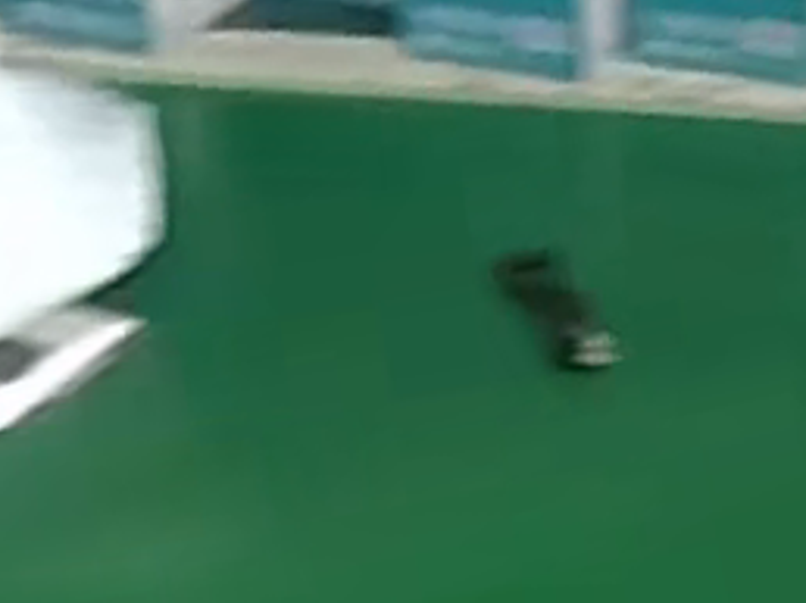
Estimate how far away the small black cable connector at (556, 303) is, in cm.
66.5
